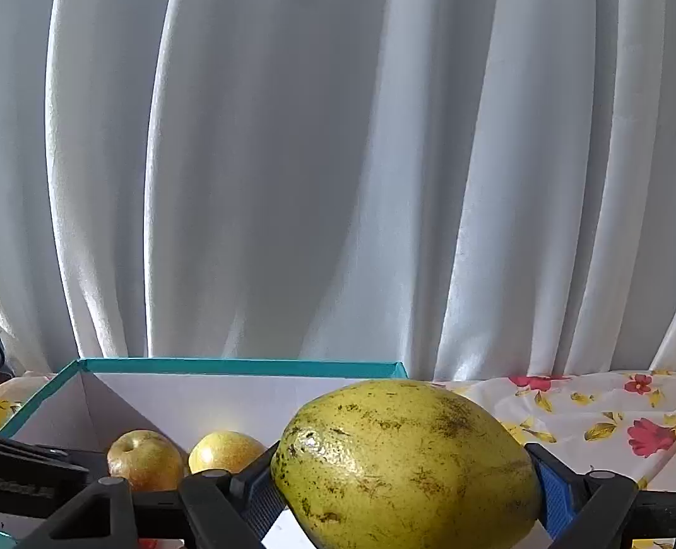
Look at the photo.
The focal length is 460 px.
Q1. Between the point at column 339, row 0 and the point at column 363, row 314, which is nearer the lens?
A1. point at column 339, row 0

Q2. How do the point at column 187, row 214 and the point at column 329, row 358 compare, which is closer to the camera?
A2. point at column 187, row 214

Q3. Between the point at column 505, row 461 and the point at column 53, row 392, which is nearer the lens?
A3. point at column 505, row 461

